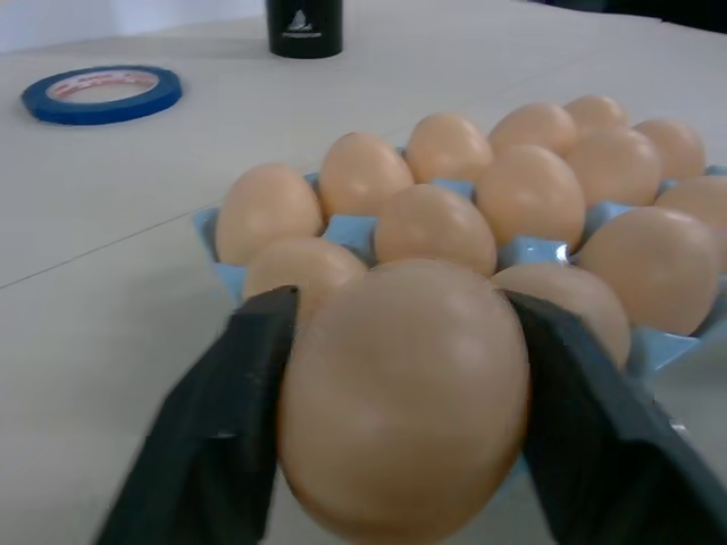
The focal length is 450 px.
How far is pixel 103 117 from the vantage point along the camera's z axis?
0.340m

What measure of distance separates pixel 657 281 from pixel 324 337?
11.8 centimetres

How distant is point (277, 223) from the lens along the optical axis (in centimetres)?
16.9

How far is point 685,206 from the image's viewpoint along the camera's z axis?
162 millimetres

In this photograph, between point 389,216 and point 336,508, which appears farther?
point 389,216

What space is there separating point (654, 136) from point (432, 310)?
0.600 ft

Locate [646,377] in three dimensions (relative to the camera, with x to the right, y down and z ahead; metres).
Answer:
(0.086, 0.032, 0.135)

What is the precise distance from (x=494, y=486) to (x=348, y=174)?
136 millimetres

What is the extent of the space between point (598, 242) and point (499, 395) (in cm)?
11.2

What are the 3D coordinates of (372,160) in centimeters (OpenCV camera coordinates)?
(0.3, -4.6, 18.3)

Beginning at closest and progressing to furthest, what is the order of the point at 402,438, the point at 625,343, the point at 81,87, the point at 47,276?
the point at 402,438, the point at 625,343, the point at 47,276, the point at 81,87

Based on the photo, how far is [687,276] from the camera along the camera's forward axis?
0.449 ft

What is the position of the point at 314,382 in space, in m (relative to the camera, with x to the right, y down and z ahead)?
(-0.007, 0.016, 0.068)

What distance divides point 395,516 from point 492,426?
0.062 feet

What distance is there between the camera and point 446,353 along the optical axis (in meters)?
0.067

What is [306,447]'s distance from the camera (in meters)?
0.067

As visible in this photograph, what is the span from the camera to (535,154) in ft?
0.550

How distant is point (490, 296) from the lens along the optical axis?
0.259 feet

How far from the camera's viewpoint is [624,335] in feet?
0.425

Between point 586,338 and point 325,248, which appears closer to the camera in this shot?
point 586,338

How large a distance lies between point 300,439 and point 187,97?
390 mm

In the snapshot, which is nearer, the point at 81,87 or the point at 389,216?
the point at 389,216

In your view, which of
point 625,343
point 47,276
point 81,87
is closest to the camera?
point 625,343
